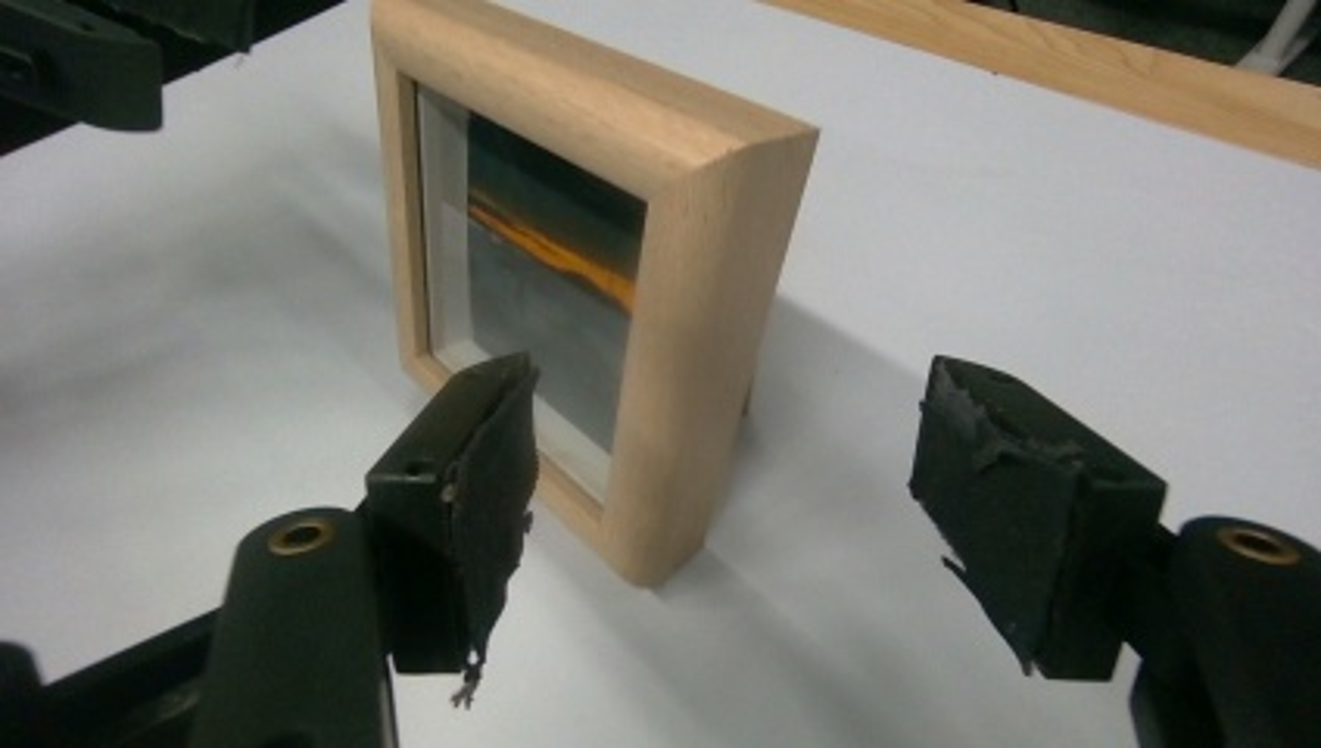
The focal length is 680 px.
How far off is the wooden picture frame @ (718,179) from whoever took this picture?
about 115 mm
